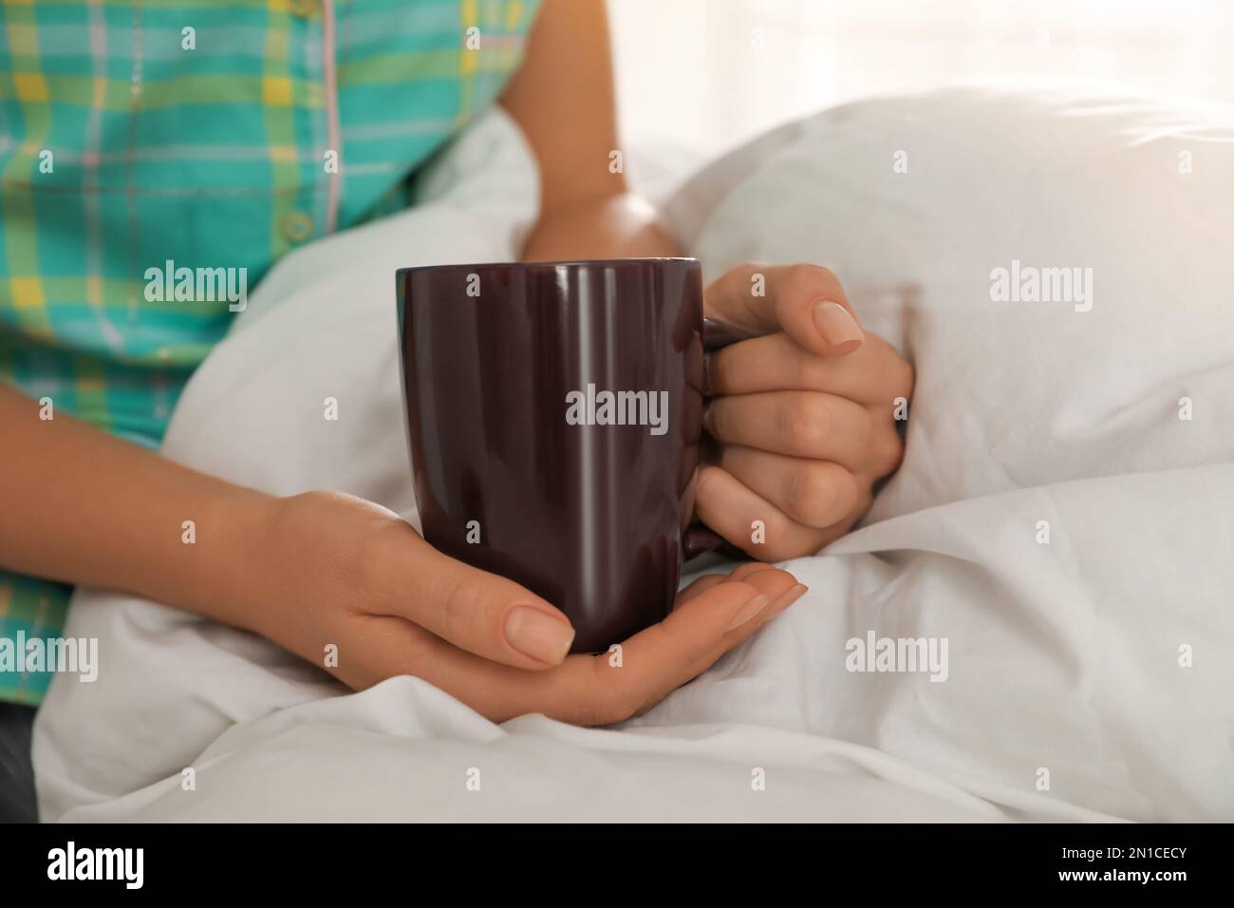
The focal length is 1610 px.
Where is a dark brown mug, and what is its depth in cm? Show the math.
Location: (563, 428)
Opposite edges: (514, 266), (618, 640)
Span in pixels = √((618 − 514)² + (640 − 266)²) = 388 px
Physical span ≈ 10.9 cm
Distance from the camera = focal length × physical span / span in pixels = 1610 × 10.9 / 388 = 45.2 cm
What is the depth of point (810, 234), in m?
0.552
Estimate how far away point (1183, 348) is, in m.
0.468
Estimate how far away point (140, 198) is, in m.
0.631
